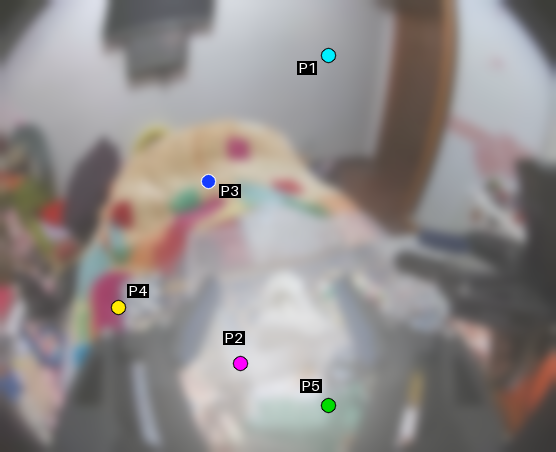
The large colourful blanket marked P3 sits 57.5cm from the camera.
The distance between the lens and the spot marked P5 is 13.3cm.
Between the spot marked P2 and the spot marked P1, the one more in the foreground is the spot marked P2.
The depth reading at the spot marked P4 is 32.3cm.
